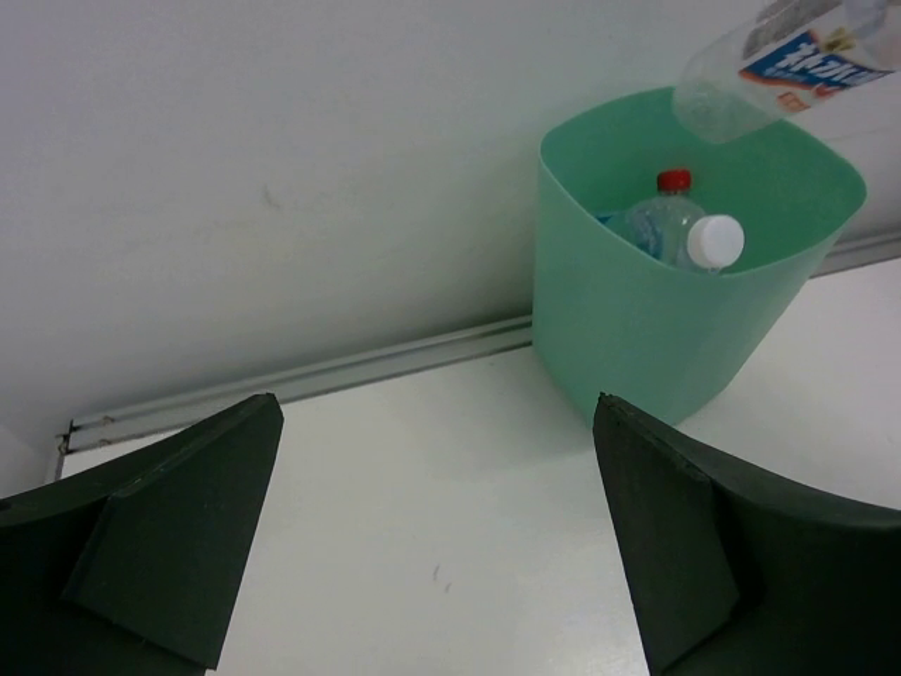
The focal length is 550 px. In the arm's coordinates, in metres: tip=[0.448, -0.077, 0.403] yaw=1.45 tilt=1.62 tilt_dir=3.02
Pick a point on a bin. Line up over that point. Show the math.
Bin: at (639, 330)
Where the gripper would land: below the image
Error right in the image ≈ 0.141 m
Error up in the image ≈ 0.202 m
Image right, in the arm's axes = (cos(yaw), sin(yaw)) = (cos(1.45), sin(1.45)) = (0.121, 0.993)
Image up, in the arm's axes = (-sin(yaw), cos(yaw)) = (-0.993, 0.121)
Move = error right · image right + error up · image up = 0.141 · (0.121, 0.993) + 0.202 · (-0.993, 0.121) = (-0.184, 0.164) m
Goal = tip + move = (0.448, -0.077) + (-0.184, 0.164) = (0.264, 0.087) m
Distance to move = √((-0.184)² + 0.164²) = 0.246 m
Lined up before the move (within 0.02 m)? 0.246 ≥ 0.02, so no
